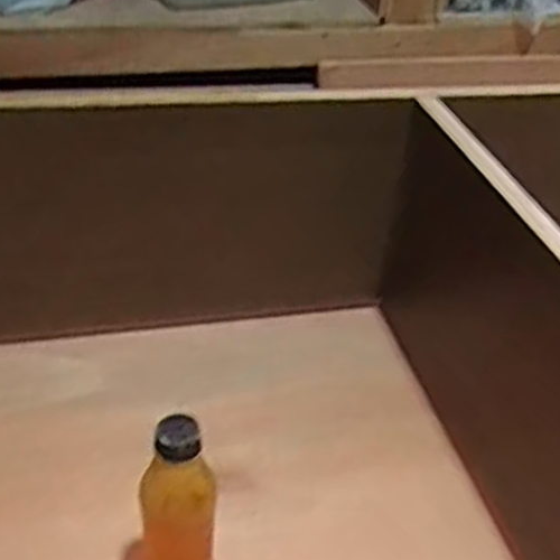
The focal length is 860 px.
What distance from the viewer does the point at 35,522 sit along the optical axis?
2.384ft

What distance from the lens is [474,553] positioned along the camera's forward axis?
2.322ft

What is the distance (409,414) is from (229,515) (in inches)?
8.46

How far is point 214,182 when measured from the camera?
86.6 centimetres

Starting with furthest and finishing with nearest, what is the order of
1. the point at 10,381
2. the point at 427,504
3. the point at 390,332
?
the point at 390,332
the point at 10,381
the point at 427,504

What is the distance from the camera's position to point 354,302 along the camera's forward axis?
96.6 centimetres

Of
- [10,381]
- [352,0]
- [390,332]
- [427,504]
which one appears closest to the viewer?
[427,504]

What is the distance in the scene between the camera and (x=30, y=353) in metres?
0.88

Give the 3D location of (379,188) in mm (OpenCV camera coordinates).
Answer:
(103, -95, 892)

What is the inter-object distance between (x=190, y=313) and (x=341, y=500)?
0.28m

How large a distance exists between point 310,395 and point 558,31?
0.88 meters

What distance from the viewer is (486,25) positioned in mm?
1386

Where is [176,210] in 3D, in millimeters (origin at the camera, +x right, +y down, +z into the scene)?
(-104, -71, 874)

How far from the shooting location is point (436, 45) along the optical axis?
54.06 inches

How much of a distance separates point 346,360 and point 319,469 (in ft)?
0.52

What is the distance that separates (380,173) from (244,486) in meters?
0.34

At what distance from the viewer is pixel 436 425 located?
2.757 ft

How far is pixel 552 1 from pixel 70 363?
1009mm

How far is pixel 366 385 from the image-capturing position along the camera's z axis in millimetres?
878

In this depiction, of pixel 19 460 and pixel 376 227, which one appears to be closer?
pixel 19 460

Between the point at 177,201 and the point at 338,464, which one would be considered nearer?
the point at 338,464

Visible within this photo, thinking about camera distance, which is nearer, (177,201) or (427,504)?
(427,504)

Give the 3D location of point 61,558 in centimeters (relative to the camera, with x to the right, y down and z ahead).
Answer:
(-17.3, 22.0, 70.2)
